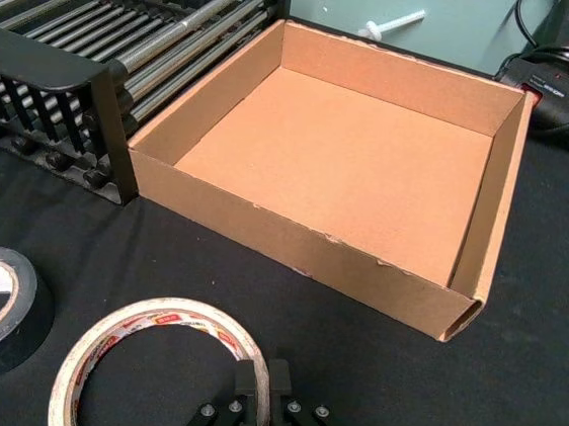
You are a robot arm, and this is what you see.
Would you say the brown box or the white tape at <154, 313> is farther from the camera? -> The brown box.
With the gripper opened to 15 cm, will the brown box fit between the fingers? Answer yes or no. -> No.
